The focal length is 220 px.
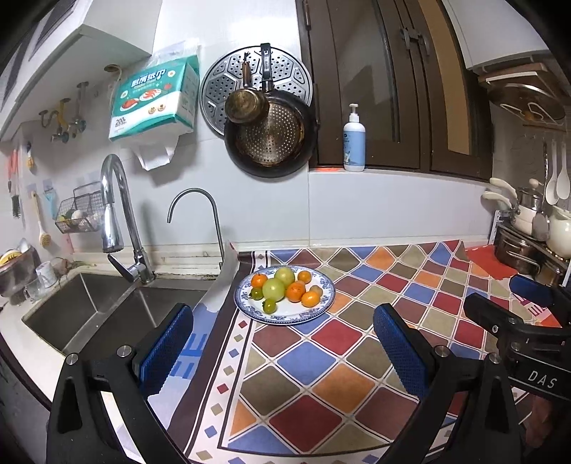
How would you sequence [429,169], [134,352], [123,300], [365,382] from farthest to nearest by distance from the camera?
[429,169]
[123,300]
[365,382]
[134,352]

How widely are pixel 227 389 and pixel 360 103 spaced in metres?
0.749

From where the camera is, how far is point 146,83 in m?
0.361

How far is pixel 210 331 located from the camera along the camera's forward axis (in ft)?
1.255

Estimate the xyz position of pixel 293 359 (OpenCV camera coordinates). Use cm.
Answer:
(1.6, 18.6, 31.3)

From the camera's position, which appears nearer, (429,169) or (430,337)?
(430,337)

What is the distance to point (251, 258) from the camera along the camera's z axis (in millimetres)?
605

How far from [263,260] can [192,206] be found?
10.13 inches

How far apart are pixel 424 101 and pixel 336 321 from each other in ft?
2.321

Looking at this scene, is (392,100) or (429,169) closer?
(392,100)

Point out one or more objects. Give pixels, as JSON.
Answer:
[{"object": "steel sink", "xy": [82, 311]}]

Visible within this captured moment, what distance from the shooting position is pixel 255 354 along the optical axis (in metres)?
0.325

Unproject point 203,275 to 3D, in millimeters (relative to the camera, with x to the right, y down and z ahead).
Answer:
(-227, 95, 594)

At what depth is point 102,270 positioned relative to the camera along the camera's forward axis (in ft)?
2.041

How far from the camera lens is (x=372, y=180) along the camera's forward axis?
0.541m

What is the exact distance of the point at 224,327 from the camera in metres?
0.389

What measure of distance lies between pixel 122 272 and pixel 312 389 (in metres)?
0.551

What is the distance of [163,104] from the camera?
373mm
